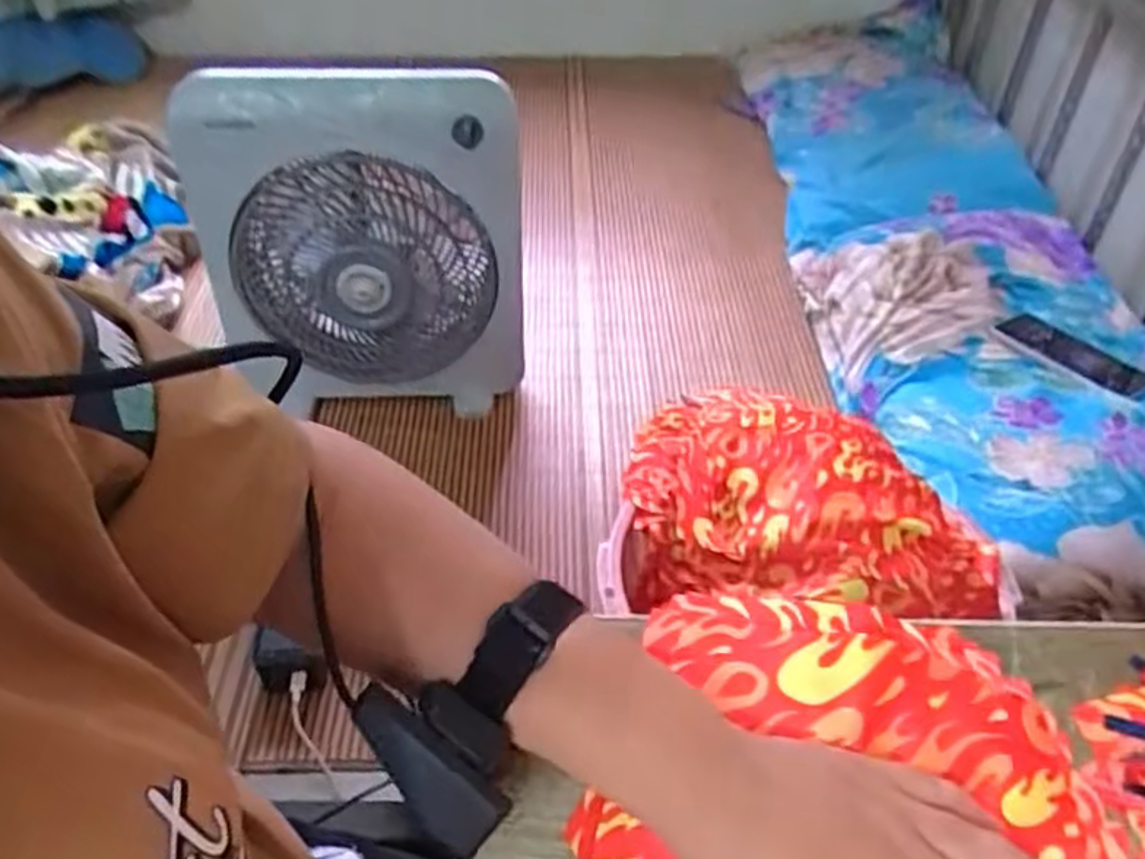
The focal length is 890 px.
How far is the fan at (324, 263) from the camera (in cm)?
91.9
